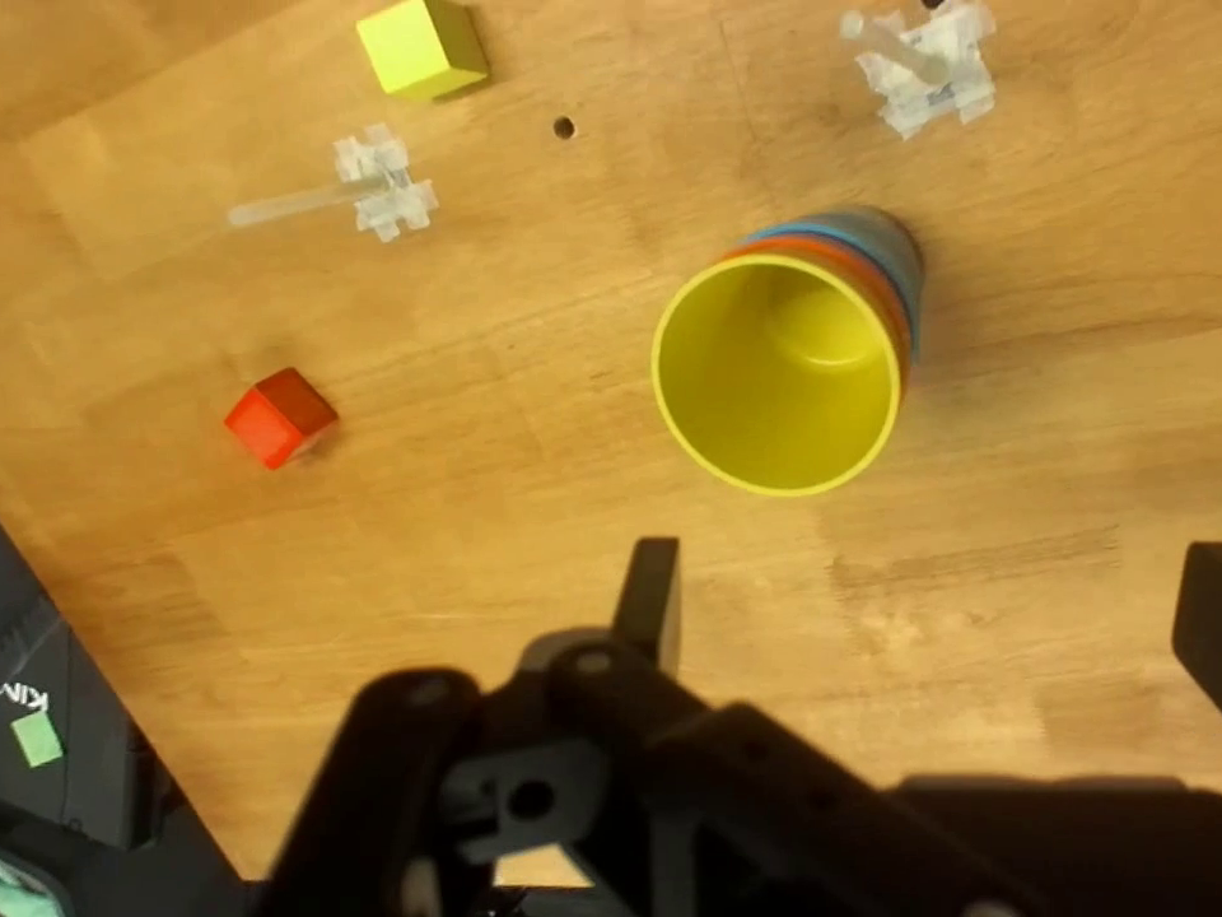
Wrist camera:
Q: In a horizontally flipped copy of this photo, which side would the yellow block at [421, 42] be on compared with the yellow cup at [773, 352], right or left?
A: right
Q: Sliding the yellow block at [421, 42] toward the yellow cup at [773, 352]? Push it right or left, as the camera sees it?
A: right
